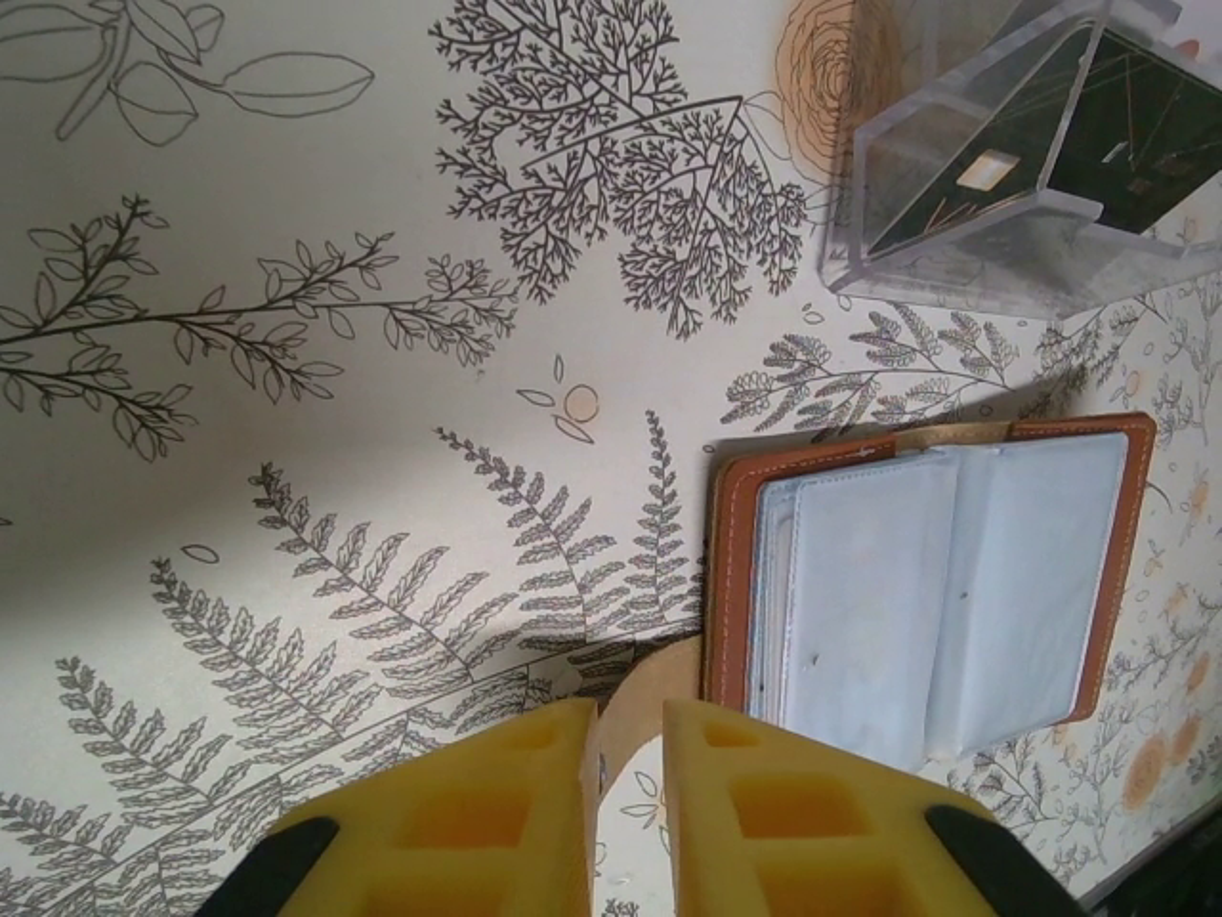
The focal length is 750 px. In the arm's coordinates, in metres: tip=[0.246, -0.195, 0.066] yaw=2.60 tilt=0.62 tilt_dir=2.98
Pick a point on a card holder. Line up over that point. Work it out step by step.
Card holder: pixel (938, 574)
Spot straight below the gripper: (469, 592)
Offset right in the picture ≈ 0.124 m
Offset up in the picture ≈ -0.022 m (measured in the arm's xy plane; from this camera angle, the point appears above the landing spot)
Picture right, in the arm's axes = (cos(yaw), sin(yaw)) = (cos(2.60), sin(2.60)) = (-0.857, 0.516)
Picture up, in the arm's axes = (-sin(yaw), cos(yaw)) = (-0.516, -0.857)
Move = offset right × picture right + offset up × picture up = 0.124 × (-0.857, 0.516) + (-0.022) × (-0.516, -0.857) = (-0.095, 0.083) m
Goal = tip + move = (0.246, -0.195) + (-0.095, 0.083) = (0.151, -0.112) m
Distance to move = √((-0.095)² + 0.083²) = 0.126 m
Lined up already (within 0.02 m)? 0.126 ≥ 0.02, so no
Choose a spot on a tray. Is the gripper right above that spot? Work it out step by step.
Tray: pixel (957, 256)
Spot straight below the gripper: (469, 592)
Offset right in the picture ≈ 0.105 m
Offset up in the picture ≈ 0.058 m
Picture right, in the arm's axes = (cos(yaw), sin(yaw)) = (cos(2.60), sin(2.60)) = (-0.857, 0.516)
Picture up, in the arm's axes = (-sin(yaw), cos(yaw)) = (-0.516, -0.857)
Move = offset right × picture right + offset up × picture up = 0.105 × (-0.857, 0.516) + 0.058 × (-0.516, -0.857) = (-0.120, 0.004) m
Goal = tip + move = (0.246, -0.195) + (-0.120, 0.004) = (0.126, -0.191) m
Distance to move = √((-0.120)² + 0.004²) = 0.120 m
Lined up (within 0.02 m)? 0.120 ≥ 0.02, so no
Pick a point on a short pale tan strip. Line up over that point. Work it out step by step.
Short pale tan strip: pixel (648, 679)
Spot straight below the gripper: (469, 592)
Offset right in the picture ≈ 0.037 m
Offset up in the picture ≈ -0.029 m
Picture right, in the arm's axes = (cos(yaw), sin(yaw)) = (cos(2.60), sin(2.60)) = (-0.857, 0.516)
Picture up, in the arm's axes = (-sin(yaw), cos(yaw)) = (-0.516, -0.857)
Move = offset right × picture right + offset up × picture up = 0.037 × (-0.857, 0.516) + (-0.029) × (-0.516, -0.857) = (-0.017, 0.044) m
Goal = tip + move = (0.246, -0.195) + (-0.017, 0.044) = (0.229, -0.151) m
Distance to move = √((-0.017)² + 0.044²) = 0.047 m
Lined up already (within 0.02 m)? 0.047 ≥ 0.02, so no
